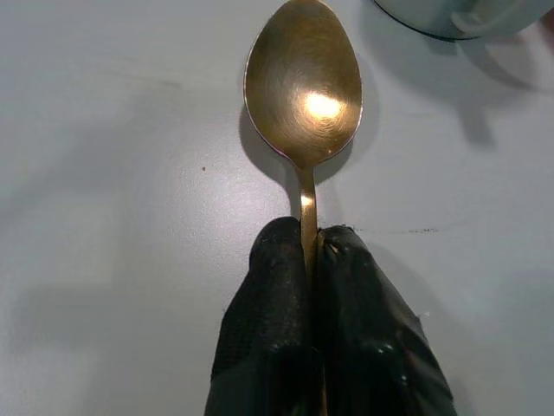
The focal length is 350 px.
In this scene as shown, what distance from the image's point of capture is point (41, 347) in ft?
0.330

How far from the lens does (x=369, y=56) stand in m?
0.149

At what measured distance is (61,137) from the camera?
0.121 m

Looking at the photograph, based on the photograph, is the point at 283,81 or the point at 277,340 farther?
the point at 283,81

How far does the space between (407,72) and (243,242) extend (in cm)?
10.2

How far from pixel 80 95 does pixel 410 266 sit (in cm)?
13.1

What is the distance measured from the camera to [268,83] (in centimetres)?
11.3

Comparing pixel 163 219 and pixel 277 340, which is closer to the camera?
pixel 277 340

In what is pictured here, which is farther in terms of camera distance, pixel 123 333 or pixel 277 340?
pixel 123 333

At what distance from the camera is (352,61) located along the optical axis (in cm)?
11.7

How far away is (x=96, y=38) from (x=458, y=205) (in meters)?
0.152

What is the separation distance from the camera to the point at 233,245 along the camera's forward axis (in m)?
0.113

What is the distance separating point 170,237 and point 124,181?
0.025m

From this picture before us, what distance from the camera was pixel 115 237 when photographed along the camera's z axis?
0.112m

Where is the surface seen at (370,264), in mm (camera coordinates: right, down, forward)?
(19, 12, 74)

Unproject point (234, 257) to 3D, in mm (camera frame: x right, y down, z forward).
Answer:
(-14, 16, 112)

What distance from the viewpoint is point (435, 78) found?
15.1 centimetres

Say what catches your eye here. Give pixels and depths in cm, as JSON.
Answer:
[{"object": "gold spoon", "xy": [303, 82], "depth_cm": 11.3}]
